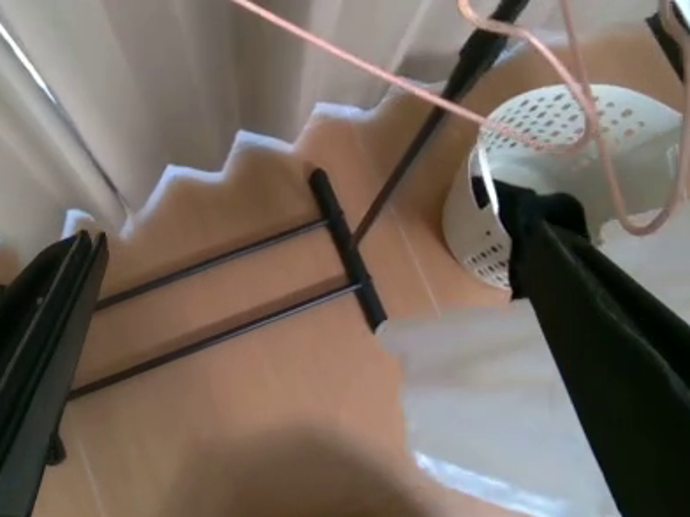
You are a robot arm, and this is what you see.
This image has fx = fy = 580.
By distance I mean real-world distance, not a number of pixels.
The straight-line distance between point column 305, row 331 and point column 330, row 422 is 7.8 in.
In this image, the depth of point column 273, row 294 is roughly 48.9 in.
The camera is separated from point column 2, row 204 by 37.8 in.
